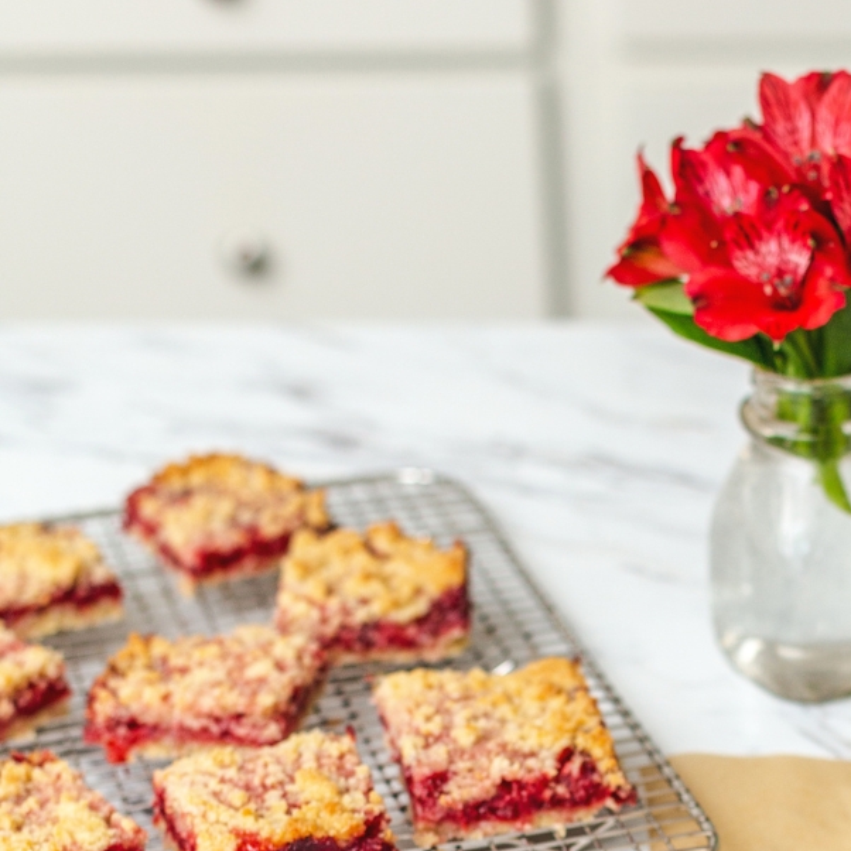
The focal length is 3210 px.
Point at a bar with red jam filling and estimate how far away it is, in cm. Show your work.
Pixel: (276, 817)
Edge pixels: (153, 810), (389, 823)
Size in the image = √((389 - 153)² + (823 - 810)²) = 236 px
Actual size ≈ 7.1 cm
Depth = focal length · actual size / size in the image = 3210 · 7.1 / 236 = 96.6 cm
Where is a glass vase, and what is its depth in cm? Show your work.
Pixel: (819, 543)
Edge pixels: (814, 378), (827, 696)
Size in the image = √((827 - 814)² + (696 - 378)²) = 318 px
Actual size ≈ 10.5 cm
Depth = focal length · actual size / size in the image = 3210 · 10.5 / 318 = 106.0 cm
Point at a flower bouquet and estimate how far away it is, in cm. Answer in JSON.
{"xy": [812, 242], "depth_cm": 96.3}
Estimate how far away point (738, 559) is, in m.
1.066
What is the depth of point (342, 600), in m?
1.095
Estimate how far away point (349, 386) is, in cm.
131.7
